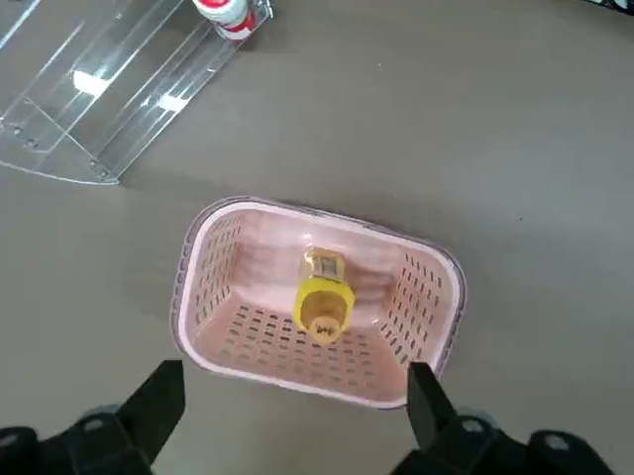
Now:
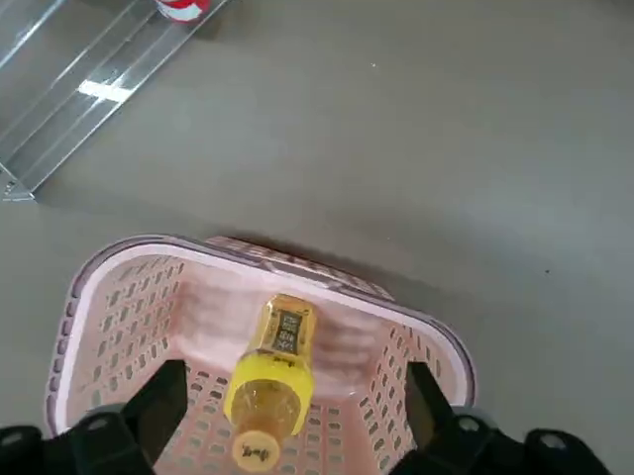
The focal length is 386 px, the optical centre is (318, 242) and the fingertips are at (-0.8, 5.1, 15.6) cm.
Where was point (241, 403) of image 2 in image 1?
[309, 304]
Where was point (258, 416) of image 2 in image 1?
[323, 308]
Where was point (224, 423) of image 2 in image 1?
[282, 341]
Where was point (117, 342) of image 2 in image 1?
[207, 280]
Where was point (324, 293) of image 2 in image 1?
[357, 229]
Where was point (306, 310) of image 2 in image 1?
[336, 256]
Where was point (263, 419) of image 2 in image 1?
[326, 309]
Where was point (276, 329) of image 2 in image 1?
[320, 264]
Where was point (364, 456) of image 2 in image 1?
[388, 361]
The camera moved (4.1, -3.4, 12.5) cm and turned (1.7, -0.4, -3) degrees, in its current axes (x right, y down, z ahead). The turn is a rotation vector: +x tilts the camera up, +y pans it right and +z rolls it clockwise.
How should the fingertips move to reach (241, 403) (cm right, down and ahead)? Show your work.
Match in image 1: (309, 304)
Lens distortion: small
Corrected for the turn = (309, 304) rotated by (-1.7, 0.4, 3) degrees = (308, 315)
Parallax in y = 315 - 403 = -88 px
Pixels from centre = 315 - 242 = 73 px
Depth = (focal length * move down - pixels from centre * move ahead) / parallax = (386 * (-3.4) - 73 * 12.5) / (-88) = (-1312.4 - 912.5) / (-88) = -2224.9 / (-88) = 25.3 cm
Right of the camera = (x - centre x) * depth / focal length = (241 - 318) * 25.3 / 386 = -5.0 cm
Down from the camera = (y - centre y) * depth / focal length = (403 - 242) * 25.3 / 386 = 10.6 cm
From the fingertips = (right, down, depth) - fingertips = (-5.0, 10.6, 25.3) - (-0.8, 5.1, 15.6) = (-4.2, 5.5, 9.7) cm
Between the fingers? no
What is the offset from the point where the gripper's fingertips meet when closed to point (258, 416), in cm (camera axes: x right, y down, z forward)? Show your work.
Match in image 1: (323, 308)
Lens distortion: small
Corrected for the turn = (323, 308) rotated by (-1.7, 0.4, 3) degrees = (322, 320)
Parallax in y = 320 - 416 = -96 px
Pixels from centre = 320 - 242 = 78 px
Depth = (focal length * move down - pixels from centre * move ahead) / parallax = (386 * (-3.4) - 78 * 12.5) / (-96) = (-1312.4 - 975) / (-96) = -2287.4 / (-96) = 23.8 cm
Right of the camera = (x - centre x) * depth / focal length = (258 - 318) * 23.8 / 386 = -3.7 cm
Down from the camera = (y - centre y) * depth / focal length = (416 - 242) * 23.8 / 386 = 10.7 cm
From the fingertips = (right, down, depth) - fingertips = (-3.7, 10.7, 23.8) - (-0.8, 5.1, 15.6) = (-2.9, 5.6, 8.2) cm
Between the fingers? no
